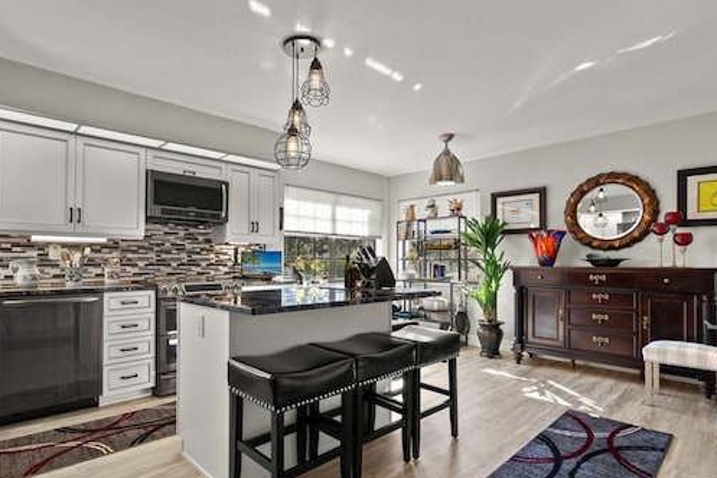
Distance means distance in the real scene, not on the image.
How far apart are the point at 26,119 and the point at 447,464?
12.1ft

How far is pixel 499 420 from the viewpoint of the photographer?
3007 millimetres

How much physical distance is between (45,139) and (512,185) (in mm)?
4947

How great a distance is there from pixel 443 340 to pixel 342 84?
2.16 metres

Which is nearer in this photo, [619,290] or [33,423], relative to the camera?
[33,423]

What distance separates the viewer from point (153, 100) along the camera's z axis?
378 cm

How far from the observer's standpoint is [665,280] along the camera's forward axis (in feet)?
13.0

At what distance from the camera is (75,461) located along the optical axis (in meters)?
2.21

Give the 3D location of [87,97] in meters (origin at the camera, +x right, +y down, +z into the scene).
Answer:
(-2.23, -1.15, 3.35)

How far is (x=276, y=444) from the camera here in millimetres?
1658

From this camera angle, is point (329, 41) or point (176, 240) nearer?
point (329, 41)

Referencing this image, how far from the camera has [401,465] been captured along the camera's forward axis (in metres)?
2.29

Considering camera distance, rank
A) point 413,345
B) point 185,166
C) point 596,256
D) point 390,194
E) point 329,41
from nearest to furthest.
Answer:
1. point 413,345
2. point 329,41
3. point 185,166
4. point 596,256
5. point 390,194

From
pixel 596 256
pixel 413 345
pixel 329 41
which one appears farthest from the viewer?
pixel 596 256

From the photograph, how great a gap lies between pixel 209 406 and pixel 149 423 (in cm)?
108

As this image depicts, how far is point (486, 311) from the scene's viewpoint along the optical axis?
5.10 meters

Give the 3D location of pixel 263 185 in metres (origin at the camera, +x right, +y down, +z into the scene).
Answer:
(-1.07, -0.58, 4.62)

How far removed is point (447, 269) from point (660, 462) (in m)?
3.82

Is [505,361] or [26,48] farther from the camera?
[505,361]

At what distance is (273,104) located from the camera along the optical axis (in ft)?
12.7

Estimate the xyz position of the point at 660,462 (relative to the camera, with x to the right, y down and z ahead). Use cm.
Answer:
(172, 129, 244)

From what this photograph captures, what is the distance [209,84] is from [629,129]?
4.24 metres

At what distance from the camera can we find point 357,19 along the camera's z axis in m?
2.54
